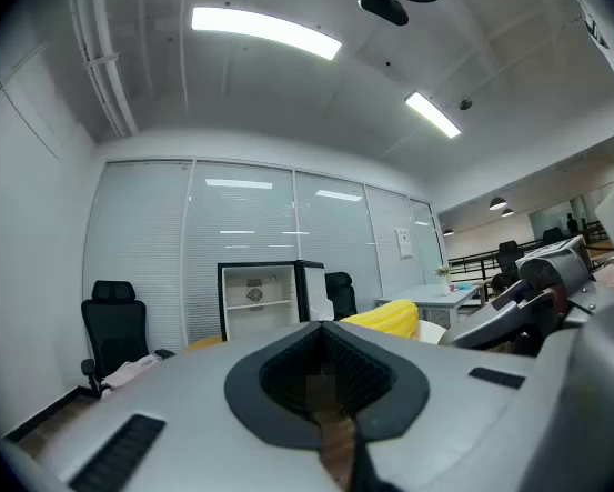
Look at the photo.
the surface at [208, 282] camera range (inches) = 50.2
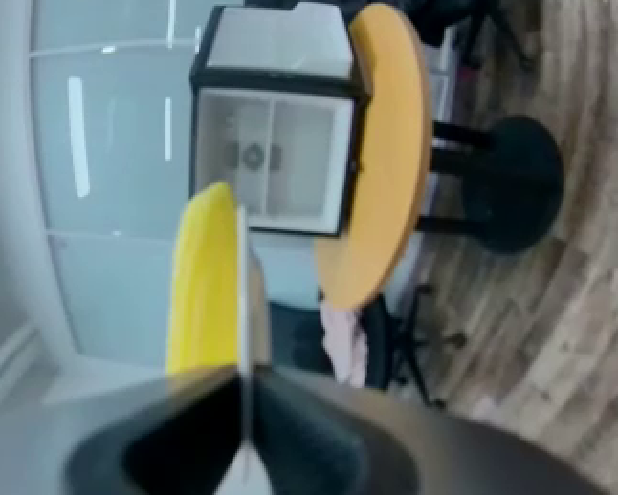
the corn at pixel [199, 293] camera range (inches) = 5.2
